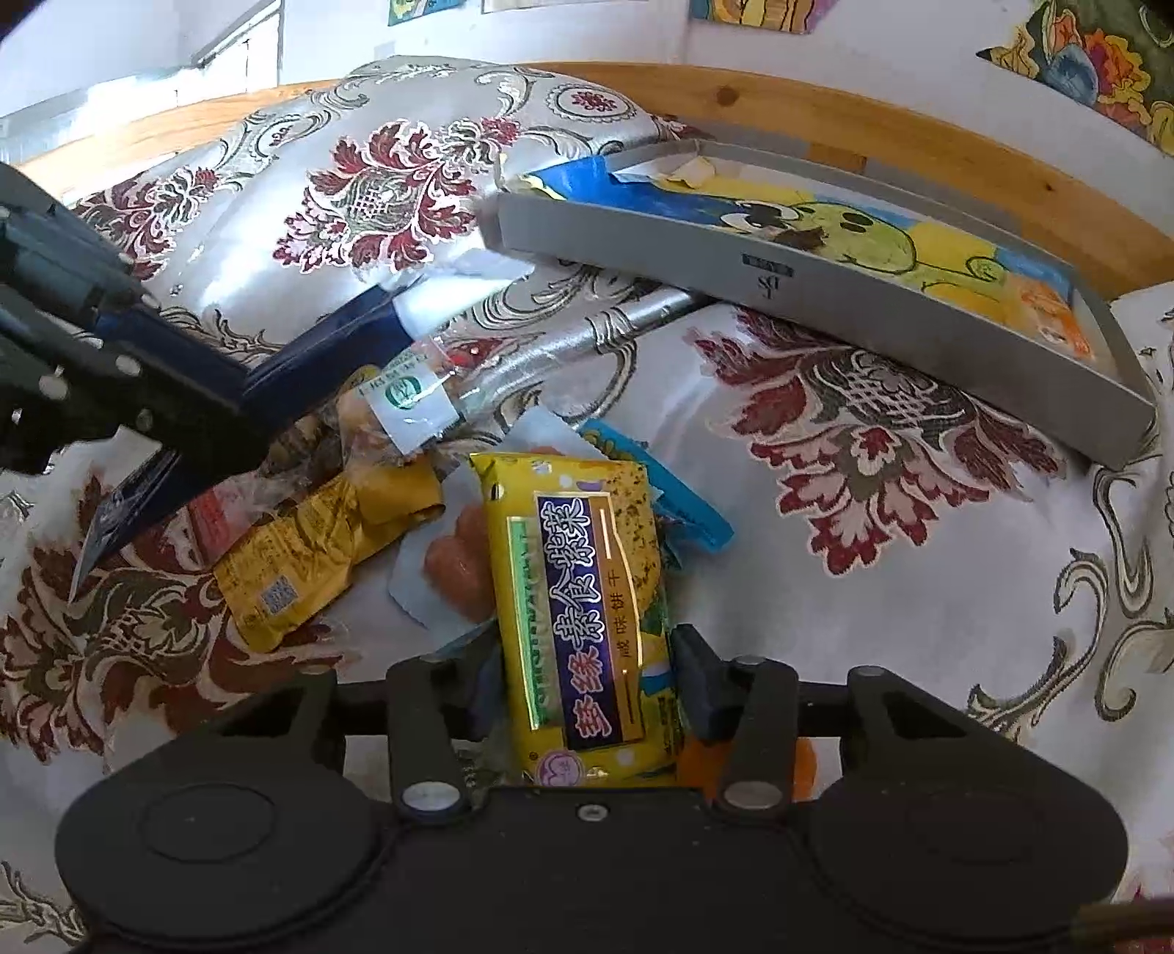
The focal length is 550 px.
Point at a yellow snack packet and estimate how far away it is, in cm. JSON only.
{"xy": [572, 531], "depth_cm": 13.8}
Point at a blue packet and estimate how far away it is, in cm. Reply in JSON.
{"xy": [690, 521], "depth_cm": 17.9}
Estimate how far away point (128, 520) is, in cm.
11.0
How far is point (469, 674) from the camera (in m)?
0.104
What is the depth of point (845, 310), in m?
0.198
